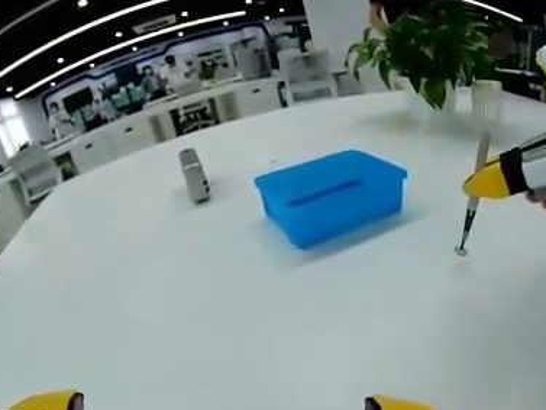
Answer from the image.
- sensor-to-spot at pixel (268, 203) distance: 0.376 m
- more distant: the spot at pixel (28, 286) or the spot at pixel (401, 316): the spot at pixel (28, 286)
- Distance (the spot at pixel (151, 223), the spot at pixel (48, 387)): 0.309 m
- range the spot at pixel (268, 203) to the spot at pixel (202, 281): 0.125 m
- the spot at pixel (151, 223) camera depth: 0.470 m
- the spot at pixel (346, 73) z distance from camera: 2.773 m
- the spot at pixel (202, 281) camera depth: 0.318 m
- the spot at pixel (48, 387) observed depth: 0.197 m
